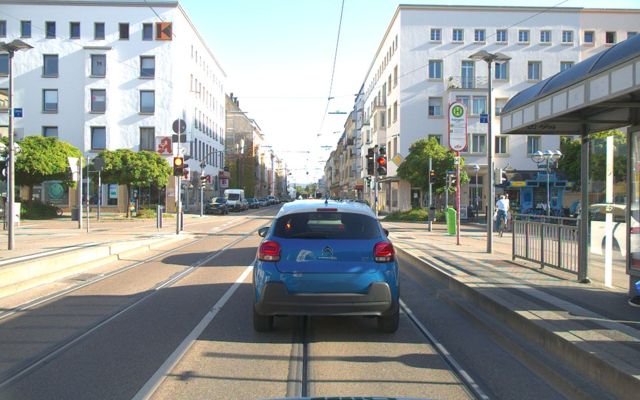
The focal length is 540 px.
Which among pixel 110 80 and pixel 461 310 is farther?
pixel 110 80

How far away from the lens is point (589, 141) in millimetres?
8389

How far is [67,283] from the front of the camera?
9.69 m

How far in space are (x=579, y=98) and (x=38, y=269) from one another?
9.04 m

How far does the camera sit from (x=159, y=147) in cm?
4755

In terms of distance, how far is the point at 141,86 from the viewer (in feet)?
157

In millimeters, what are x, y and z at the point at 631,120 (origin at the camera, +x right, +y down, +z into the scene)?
(4053, -962, 7119)

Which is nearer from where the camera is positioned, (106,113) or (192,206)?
(106,113)

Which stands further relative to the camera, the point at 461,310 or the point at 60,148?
the point at 60,148

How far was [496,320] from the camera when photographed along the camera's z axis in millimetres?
6247

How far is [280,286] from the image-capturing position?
5.88m

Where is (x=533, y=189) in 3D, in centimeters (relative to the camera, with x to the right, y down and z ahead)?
(1507, -50, 3890)

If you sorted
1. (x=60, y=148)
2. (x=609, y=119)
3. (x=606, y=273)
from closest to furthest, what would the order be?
(x=609, y=119)
(x=606, y=273)
(x=60, y=148)

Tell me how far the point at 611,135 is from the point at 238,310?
19.1 feet

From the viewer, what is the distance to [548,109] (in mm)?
6880

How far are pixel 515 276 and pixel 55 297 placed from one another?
23.6 feet

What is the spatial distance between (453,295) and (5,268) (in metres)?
7.35

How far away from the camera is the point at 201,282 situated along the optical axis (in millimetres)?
9738

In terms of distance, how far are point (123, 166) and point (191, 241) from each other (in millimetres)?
21368

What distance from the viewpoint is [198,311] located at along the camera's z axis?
728cm

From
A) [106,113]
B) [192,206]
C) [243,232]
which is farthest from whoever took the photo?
[192,206]

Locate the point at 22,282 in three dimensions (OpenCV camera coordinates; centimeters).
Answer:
(-501, 135, 890)

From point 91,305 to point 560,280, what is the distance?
6993mm
